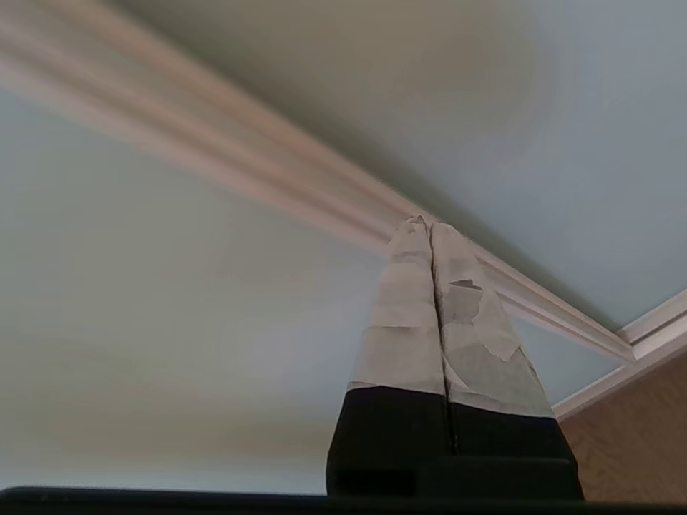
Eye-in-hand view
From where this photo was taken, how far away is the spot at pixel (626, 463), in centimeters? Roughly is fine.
approximately 66 cm

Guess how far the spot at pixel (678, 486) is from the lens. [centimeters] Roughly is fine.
approximately 61 cm

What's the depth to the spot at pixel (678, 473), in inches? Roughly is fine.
approximately 24 in

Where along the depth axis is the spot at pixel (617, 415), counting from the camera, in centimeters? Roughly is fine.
approximately 68 cm

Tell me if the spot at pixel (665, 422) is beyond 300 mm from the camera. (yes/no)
yes

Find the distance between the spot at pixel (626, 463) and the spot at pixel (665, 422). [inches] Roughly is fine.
approximately 3 in

